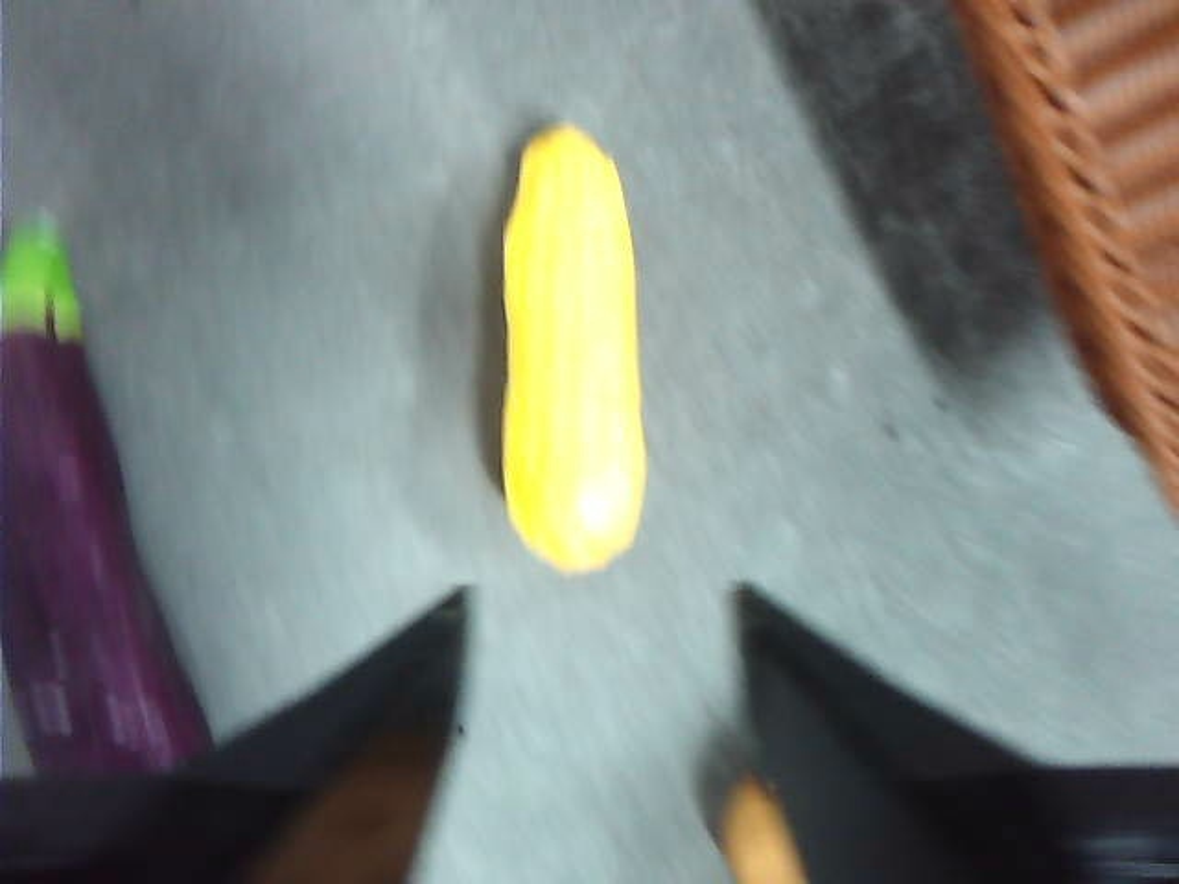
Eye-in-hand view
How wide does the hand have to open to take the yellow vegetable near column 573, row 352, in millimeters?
About 40 millimeters.
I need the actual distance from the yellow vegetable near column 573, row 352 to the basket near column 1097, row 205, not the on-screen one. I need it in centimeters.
About 16.5 centimeters.
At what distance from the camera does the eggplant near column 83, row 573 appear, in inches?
About 8.5 inches.
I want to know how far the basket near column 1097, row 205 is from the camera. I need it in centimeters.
About 25.5 centimeters.
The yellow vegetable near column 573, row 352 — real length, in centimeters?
About 14.1 centimeters.
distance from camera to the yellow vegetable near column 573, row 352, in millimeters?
About 243 millimeters.
